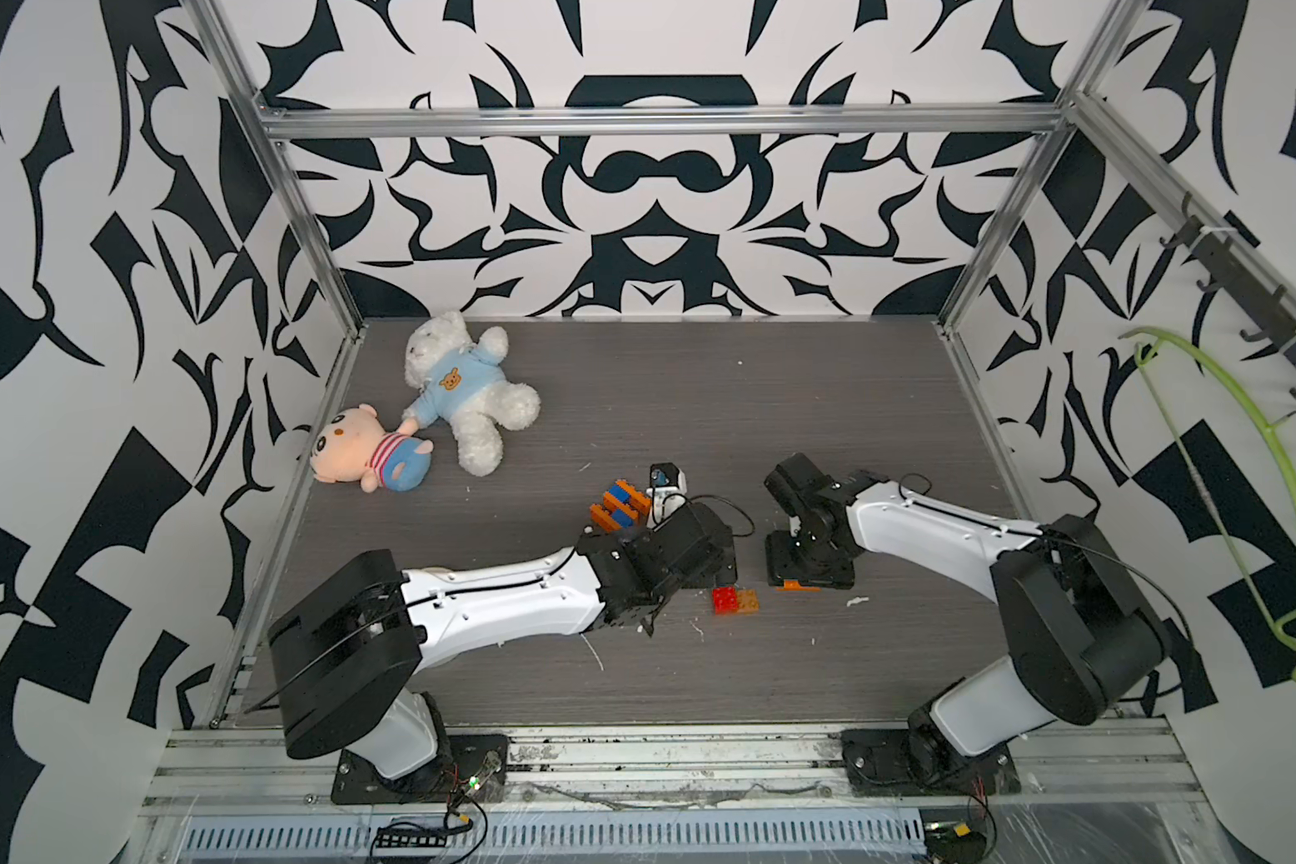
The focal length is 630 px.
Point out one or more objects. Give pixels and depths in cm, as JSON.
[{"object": "red square lego brick", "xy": [725, 599], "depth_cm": 85.7}, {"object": "pink doll plush toy", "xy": [354, 446], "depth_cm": 94.7}, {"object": "white cable duct", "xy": [348, 833], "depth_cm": 71.3}, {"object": "aluminium frame", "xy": [1130, 763], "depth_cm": 77.3}, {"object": "green hoop hanger", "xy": [1142, 339], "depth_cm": 80.7}, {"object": "white teddy bear blue shirt", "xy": [459, 378], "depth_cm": 102.4}]
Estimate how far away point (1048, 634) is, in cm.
45.0
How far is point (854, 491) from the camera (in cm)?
66.5
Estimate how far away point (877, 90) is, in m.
0.936
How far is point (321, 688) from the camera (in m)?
0.436
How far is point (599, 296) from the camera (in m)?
1.226
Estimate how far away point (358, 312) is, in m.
1.254
